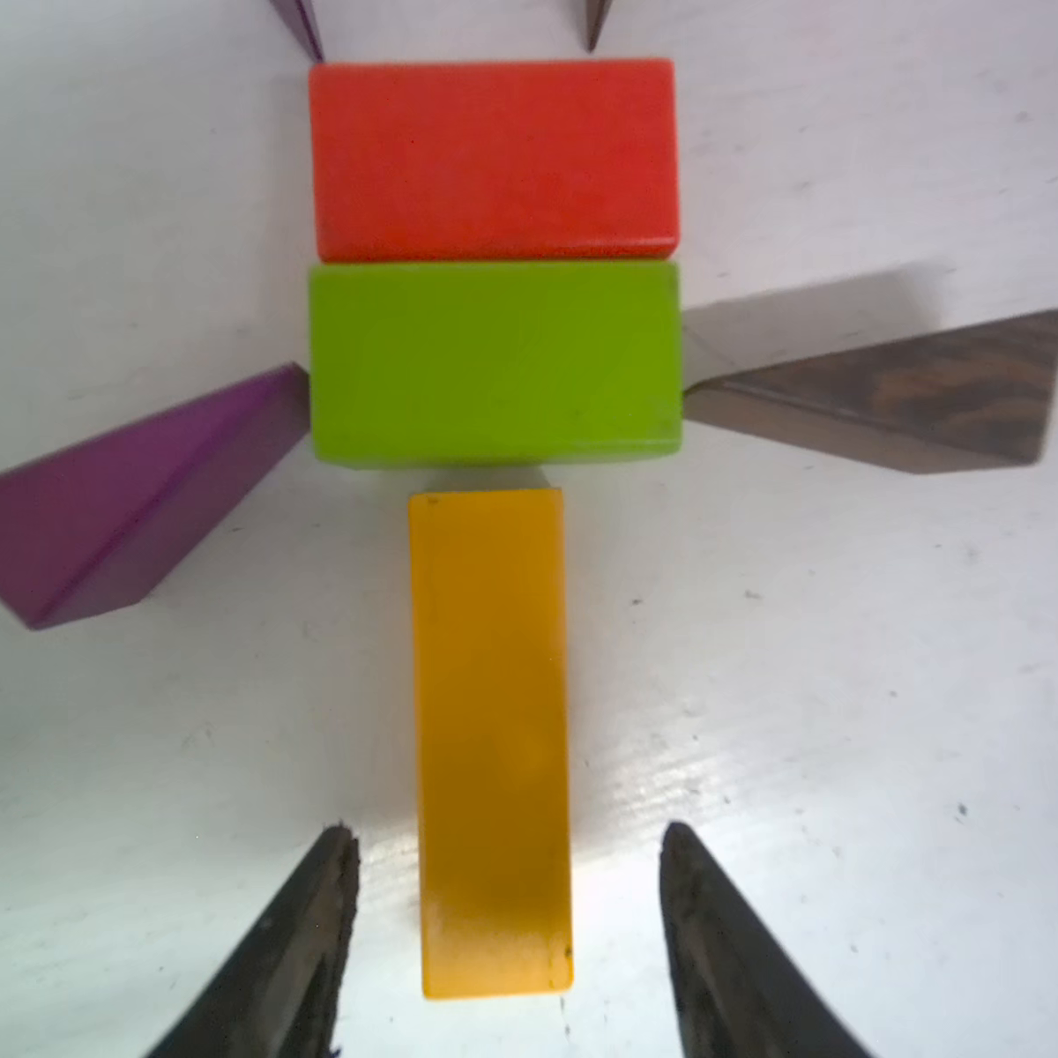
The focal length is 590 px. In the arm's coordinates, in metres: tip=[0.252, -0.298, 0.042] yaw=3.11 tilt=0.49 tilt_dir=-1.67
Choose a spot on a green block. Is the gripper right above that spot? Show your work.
Green block: pixel (494, 362)
Where the gripper would land: (508, 820)
Gap right in the picture ≈ -0.002 m
Gap up in the picture ≈ 0.074 m
Picture right, in the arm's axes = (cos(yaw), sin(yaw)) = (cos(3.11), sin(3.11)) = (-1.000, 0.032)
Picture up, in the arm's axes = (-sin(yaw), cos(yaw)) = (-0.032, -1.000)
Move = gap right × picture right + gap up × picture up = -0.002 × (-1.000, 0.032) + 0.074 × (-0.032, -1.000) = (0.000, -0.074) m
New position = tip + move = (0.252, -0.298) + (0.000, -0.074) = (0.252, -0.372) m
Length of the move = √(0.000² + (-0.074)²) = 0.074 m
Lined up (within 0.02 m)? 0.074 ≥ 0.02, so no
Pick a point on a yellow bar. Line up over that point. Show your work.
Yellow bar: pixel (491, 697)
Where the gripper would land: (508, 820)
Gap right in the picture ≈ -0.003 m
Gap up in the picture ≈ 0.021 m
Picture right, in the arm's axes = (cos(yaw), sin(yaw)) = (cos(3.11), sin(3.11)) = (-1.000, 0.032)
Picture up, in the arm's axes = (-sin(yaw), cos(yaw)) = (-0.032, -1.000)
Move = gap right × picture right + gap up × picture up = -0.003 × (-1.000, 0.032) + 0.021 × (-0.032, -1.000) = (0.002, -0.021) m
New position = tip + move = (0.252, -0.298) + (0.002, -0.021) = (0.254, -0.319) m
Length of the move = √(0.002² + (-0.021)²) = 0.021 m
Lined up already (within 0.02 m)? 0.021 ≥ 0.02, so no
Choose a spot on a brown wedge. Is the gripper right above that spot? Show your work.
Brown wedge: pixel (911, 398)
Where the gripper would land: (508, 820)
Gap right in the picture ≈ 0.069 m
Gap up in the picture ≈ 0.069 m
Picture right, in the arm's axes = (cos(yaw), sin(yaw)) = (cos(3.11), sin(3.11)) = (-1.000, 0.032)
Picture up, in the arm's axes = (-sin(yaw), cos(yaw)) = (-0.032, -1.000)
Move = gap right × picture right + gap up × picture up = 0.069 × (-1.000, 0.032) + 0.069 × (-0.032, -1.000) = (-0.071, -0.067) m
New position = tip + move = (0.252, -0.298) + (-0.071, -0.067) = (0.181, -0.365) m
Length of the move = √((-0.071)² + (-0.067)²) = 0.098 m
Lined up (within 0.02 m)? 0.098 ≥ 0.02, so no
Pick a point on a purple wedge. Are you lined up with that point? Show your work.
Purple wedge: pixel (122, 510)
Where the gripper would land: (508, 820)
Gap right in the picture ≈ -0.062 m
Gap up in the picture ≈ 0.052 m
Picture right, in the arm's axes = (cos(yaw), sin(yaw)) = (cos(3.11), sin(3.11)) = (-1.000, 0.032)
Picture up, in the arm's axes = (-sin(yaw), cos(yaw)) = (-0.032, -1.000)
Move = gap right × picture right + gap up × picture up = -0.062 × (-1.000, 0.032) + 0.052 × (-0.032, -1.000) = (0.060, -0.054) m
New position = tip + move = (0.252, -0.298) + (0.060, -0.054) = (0.312, -0.352) m
Length of the move = √(0.060² + (-0.054)²) = 0.081 m
Lined up (within 0.02 m)? 0.081 ≥ 0.02, so no
